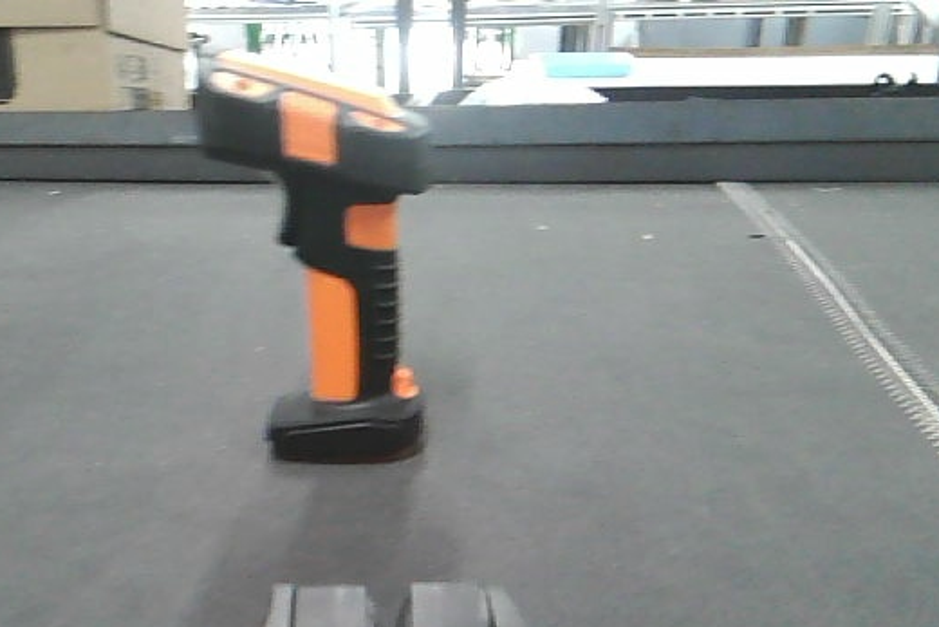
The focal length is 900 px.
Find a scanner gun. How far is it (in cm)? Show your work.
Location: (340, 253)
Opposite edges: (308, 70), (322, 461)
Size in pixels = √((322 - 308)² + (461 - 70)²) = 391 px
Real size ≈ 17.7 cm
Distance = focal length · real size / size in pixels = 900 · 17.7 / 391 = 40.7 cm
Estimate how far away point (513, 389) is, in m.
0.500
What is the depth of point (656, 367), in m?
0.521
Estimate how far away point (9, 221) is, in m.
0.874
